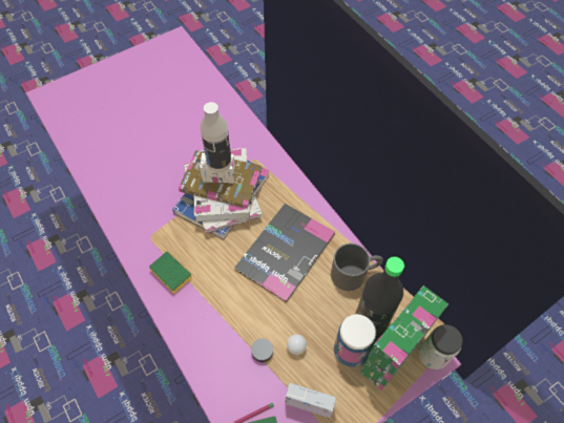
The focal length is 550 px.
How much farther the book near (285, 252) is than the box near (402, 337) from the camera: 0.30 m.
The ball near (296, 344) has a depth from the camera of 1.16 m.
For pixel (333, 71) versus the cap near (262, 350), the deeper object is pixel (333, 71).
